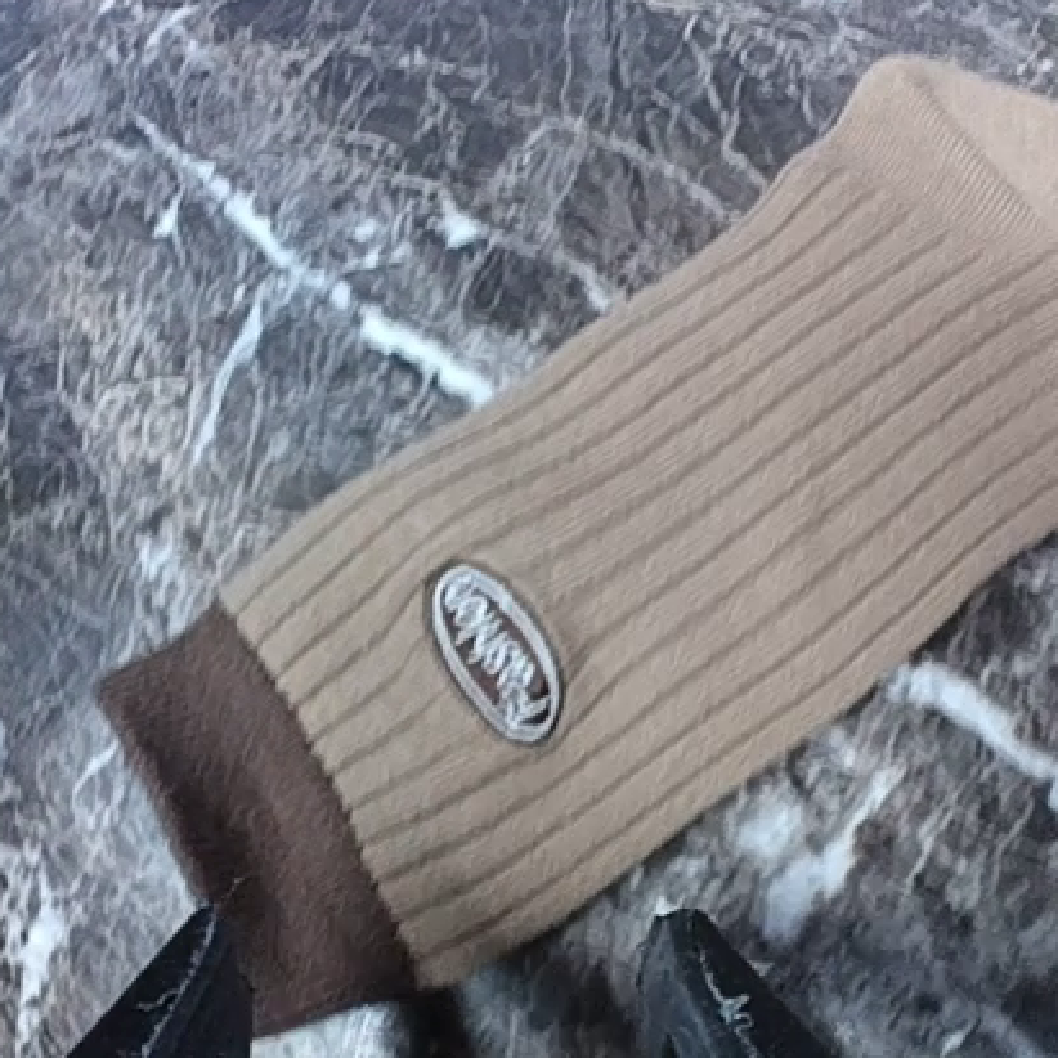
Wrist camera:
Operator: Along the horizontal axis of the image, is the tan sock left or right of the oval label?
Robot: Right.
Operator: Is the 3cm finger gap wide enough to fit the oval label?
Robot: Yes.
